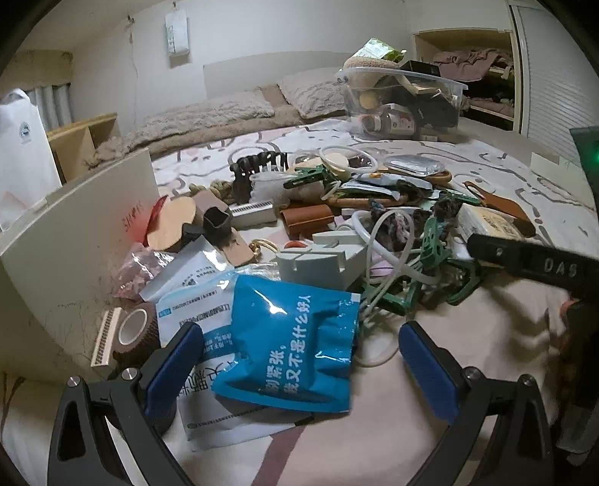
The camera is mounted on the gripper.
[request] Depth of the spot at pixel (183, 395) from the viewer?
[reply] About 8.9 cm
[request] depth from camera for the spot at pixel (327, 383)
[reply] About 9.0 cm
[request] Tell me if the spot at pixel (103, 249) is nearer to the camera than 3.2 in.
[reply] No
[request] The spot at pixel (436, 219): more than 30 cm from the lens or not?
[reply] No
